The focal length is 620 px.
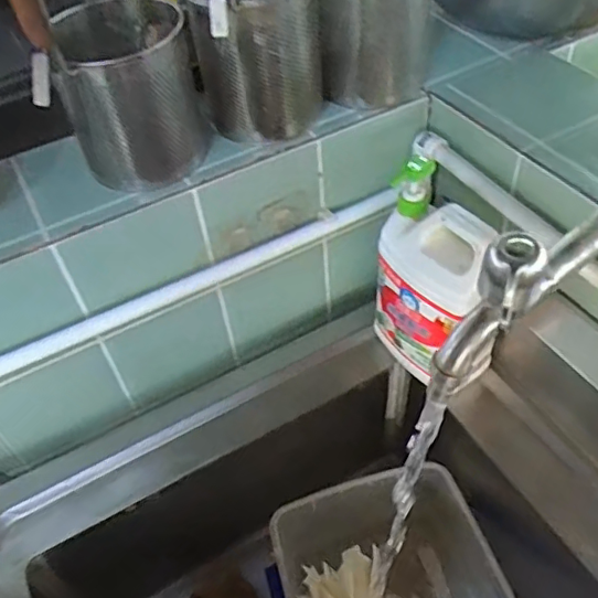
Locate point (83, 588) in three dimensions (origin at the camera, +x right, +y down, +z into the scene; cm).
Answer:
(-24.6, 33.1, 71.0)

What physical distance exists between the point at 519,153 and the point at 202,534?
58.8 cm

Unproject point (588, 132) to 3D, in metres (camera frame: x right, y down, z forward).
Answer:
(0.297, -0.170, 0.637)

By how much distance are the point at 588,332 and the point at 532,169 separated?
6.79 inches

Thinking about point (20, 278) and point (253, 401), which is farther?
point (253, 401)

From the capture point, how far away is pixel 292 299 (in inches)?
31.32

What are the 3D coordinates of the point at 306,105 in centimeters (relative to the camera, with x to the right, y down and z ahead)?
(0.7, -20.2, 65.0)

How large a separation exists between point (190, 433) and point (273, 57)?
1.410 ft

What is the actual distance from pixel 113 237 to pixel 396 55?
350 mm

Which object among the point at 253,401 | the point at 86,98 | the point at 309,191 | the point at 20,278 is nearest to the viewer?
the point at 86,98

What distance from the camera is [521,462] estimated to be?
2.328 ft

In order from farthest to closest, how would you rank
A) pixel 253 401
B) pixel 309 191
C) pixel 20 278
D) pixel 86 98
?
1. pixel 253 401
2. pixel 309 191
3. pixel 20 278
4. pixel 86 98

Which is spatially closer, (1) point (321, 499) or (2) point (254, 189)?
(2) point (254, 189)

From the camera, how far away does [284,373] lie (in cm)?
78.2

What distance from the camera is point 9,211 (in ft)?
1.998

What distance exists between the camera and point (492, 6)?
2.362ft

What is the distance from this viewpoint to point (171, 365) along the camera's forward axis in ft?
2.503

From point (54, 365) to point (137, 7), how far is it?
369 mm

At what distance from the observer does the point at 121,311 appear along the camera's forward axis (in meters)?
0.664

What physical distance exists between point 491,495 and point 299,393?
328 millimetres

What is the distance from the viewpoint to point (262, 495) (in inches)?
32.11

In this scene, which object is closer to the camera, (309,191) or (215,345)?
(309,191)

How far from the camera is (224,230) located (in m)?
0.650
